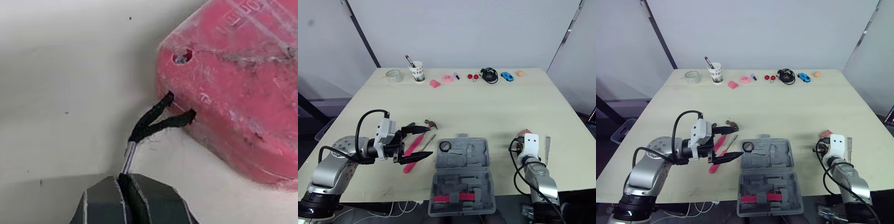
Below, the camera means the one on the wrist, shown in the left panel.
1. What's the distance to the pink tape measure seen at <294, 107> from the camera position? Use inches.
4.1 inches
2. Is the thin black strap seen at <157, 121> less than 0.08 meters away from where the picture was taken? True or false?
false
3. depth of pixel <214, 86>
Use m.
0.106 meters
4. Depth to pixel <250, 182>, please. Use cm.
10.9 centimeters
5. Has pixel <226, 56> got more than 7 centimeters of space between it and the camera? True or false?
true
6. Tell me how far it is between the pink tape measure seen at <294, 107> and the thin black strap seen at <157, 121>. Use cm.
3.3 centimeters
